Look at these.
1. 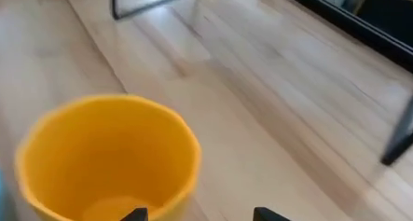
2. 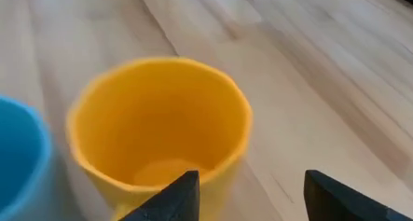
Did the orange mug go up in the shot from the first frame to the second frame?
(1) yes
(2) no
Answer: (1)
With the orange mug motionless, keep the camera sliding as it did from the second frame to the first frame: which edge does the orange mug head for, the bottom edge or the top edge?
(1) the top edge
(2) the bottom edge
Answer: (2)
